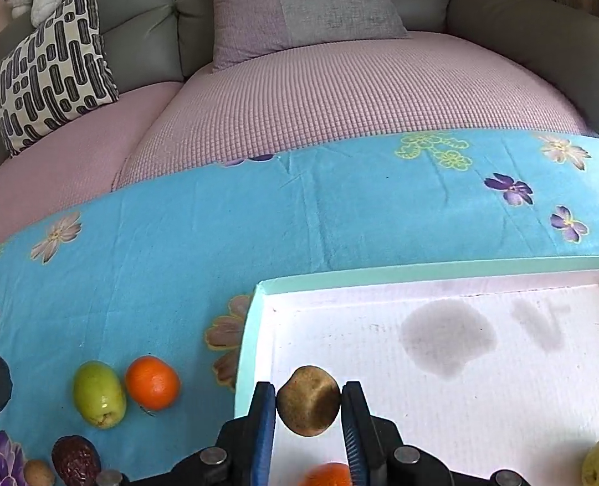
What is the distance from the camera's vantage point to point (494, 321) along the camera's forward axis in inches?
7.37

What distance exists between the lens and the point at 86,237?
329 millimetres

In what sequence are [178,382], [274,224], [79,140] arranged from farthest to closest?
[79,140], [274,224], [178,382]

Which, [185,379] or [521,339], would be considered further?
[185,379]

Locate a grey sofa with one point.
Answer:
(528, 19)

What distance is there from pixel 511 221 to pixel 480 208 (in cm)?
2.9

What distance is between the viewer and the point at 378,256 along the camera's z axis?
0.790 feet

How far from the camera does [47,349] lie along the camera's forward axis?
23.8 centimetres

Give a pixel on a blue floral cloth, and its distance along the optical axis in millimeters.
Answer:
[195,234], 293 millimeters

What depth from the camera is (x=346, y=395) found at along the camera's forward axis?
10.3 centimetres

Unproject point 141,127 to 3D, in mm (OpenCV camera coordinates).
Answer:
(-320, -250, 618)

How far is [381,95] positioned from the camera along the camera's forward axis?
42.0 centimetres

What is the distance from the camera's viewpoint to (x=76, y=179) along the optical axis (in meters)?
0.477

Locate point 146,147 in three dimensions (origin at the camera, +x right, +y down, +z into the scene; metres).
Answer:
(-0.233, -0.156, 0.474)

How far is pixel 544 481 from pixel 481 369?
8.0cm

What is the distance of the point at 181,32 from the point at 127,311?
84.9 cm

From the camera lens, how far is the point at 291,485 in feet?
0.472

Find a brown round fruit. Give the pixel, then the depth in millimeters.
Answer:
[309,407], 109 millimeters

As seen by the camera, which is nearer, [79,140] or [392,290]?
[392,290]

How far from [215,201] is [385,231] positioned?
0.528ft
